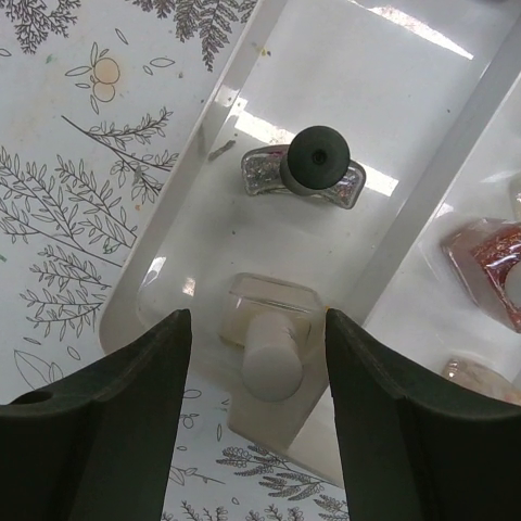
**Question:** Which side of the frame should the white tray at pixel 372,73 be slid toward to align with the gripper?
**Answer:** left

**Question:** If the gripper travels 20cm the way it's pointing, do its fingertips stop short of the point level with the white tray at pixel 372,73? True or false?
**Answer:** false

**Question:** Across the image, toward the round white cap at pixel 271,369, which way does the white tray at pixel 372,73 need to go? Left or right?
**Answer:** left

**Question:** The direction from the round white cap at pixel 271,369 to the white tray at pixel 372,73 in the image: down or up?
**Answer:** up

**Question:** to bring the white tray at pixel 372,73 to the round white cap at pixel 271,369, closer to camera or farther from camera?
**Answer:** closer

